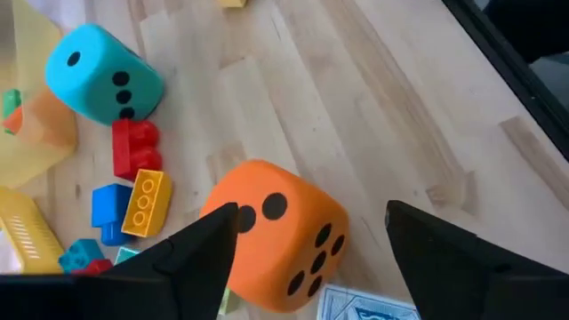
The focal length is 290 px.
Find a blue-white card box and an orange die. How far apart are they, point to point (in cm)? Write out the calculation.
Blue-white card box: pixel (369, 305), depth: about 20.9 cm
Orange die: pixel (276, 236), depth: about 16.5 cm
Gap in the image plane: about 9.1 cm
Depth gap = 20.9 - 16.5 = 4.4 cm
Straight-line distance = sqrt(gap in the image plane^2 + depth gap^2) = sqrt(9.1^2 + 4.4^2) = 10.1 cm
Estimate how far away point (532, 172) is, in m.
0.216
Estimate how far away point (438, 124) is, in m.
0.244
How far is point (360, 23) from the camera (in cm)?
29.1
